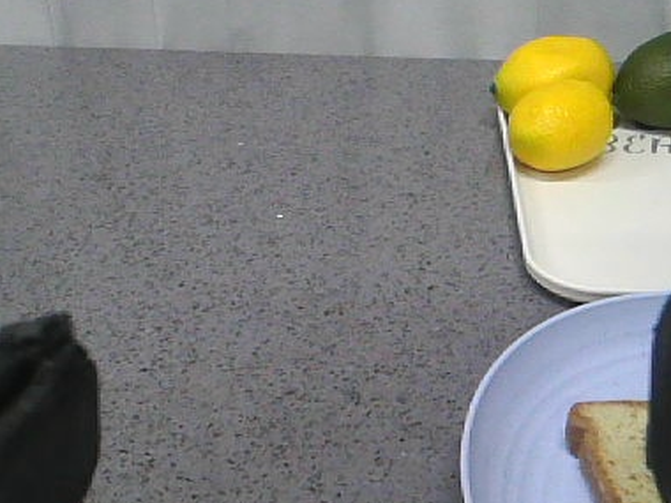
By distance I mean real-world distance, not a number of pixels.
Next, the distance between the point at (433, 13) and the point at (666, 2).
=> 19.6 cm
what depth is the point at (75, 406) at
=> 9.6 cm
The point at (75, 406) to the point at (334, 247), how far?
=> 38.9 cm
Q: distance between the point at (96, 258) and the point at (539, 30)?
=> 43.3 cm
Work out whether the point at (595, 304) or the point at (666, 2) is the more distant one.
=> The point at (666, 2)
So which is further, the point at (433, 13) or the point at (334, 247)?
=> The point at (433, 13)
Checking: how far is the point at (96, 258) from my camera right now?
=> 48.0 cm
